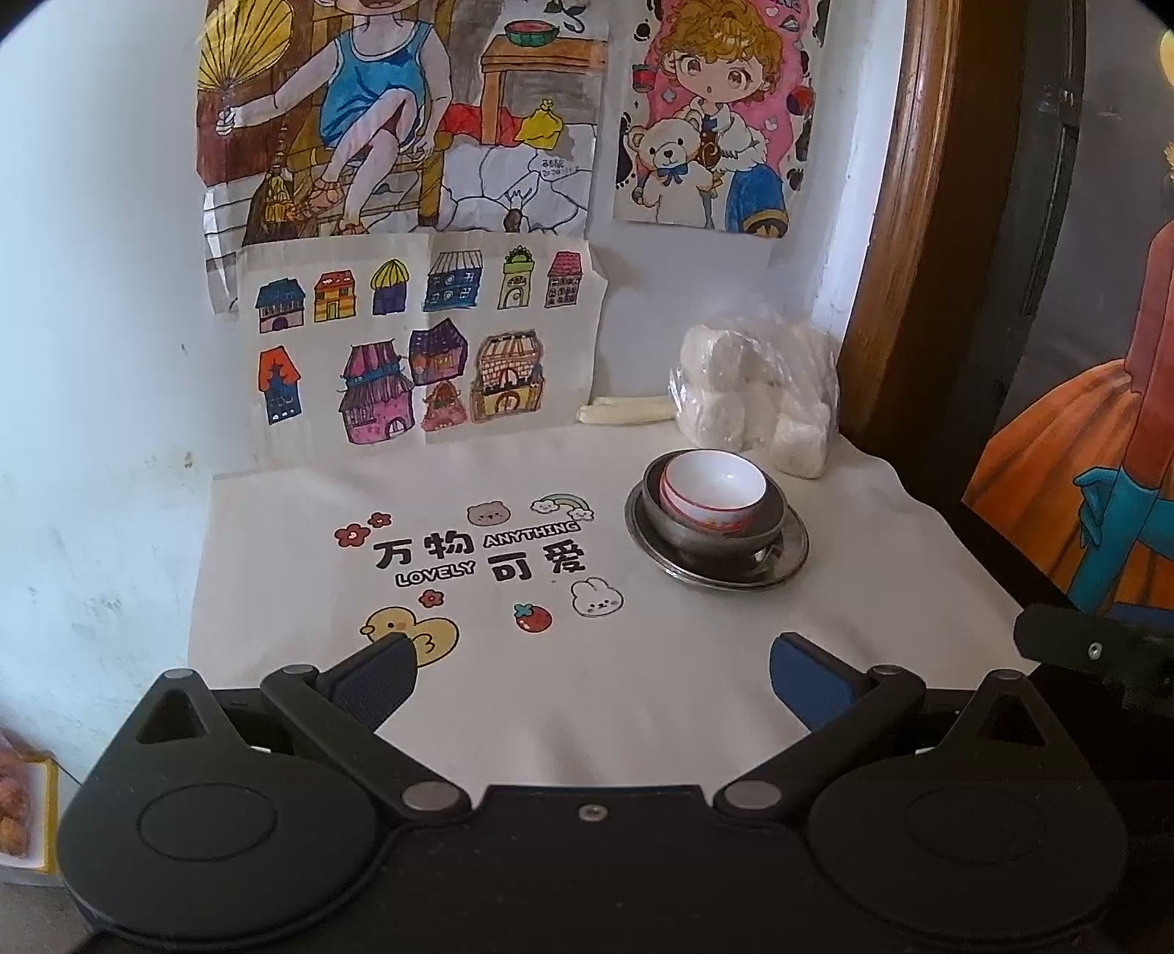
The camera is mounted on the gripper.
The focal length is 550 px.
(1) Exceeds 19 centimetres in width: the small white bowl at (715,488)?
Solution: No.
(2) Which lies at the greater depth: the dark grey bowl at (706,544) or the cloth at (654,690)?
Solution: That's the dark grey bowl.
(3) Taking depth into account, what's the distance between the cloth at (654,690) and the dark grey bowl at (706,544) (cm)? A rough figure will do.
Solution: I get 12 centimetres.
